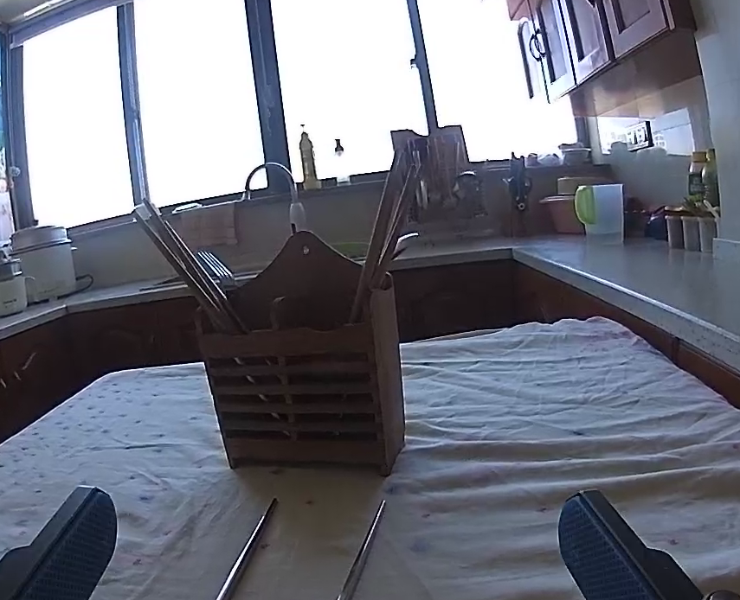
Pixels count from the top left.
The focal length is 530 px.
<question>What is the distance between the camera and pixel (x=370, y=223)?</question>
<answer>202 cm.</answer>
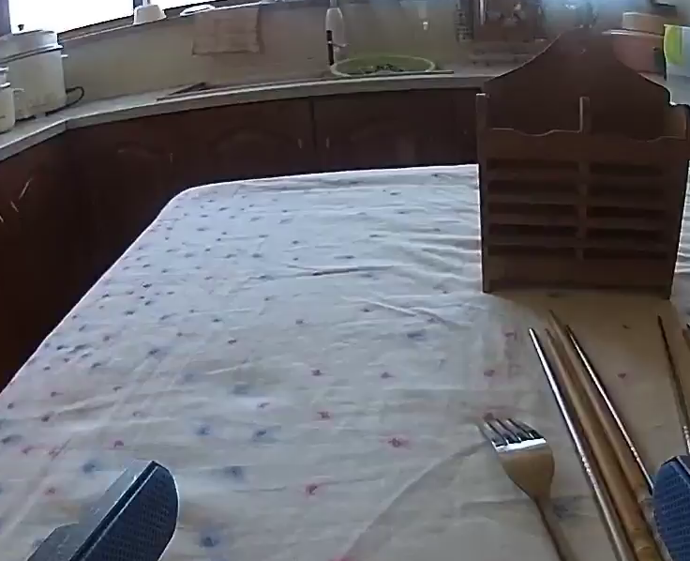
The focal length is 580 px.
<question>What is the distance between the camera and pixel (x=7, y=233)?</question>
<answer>115 cm.</answer>
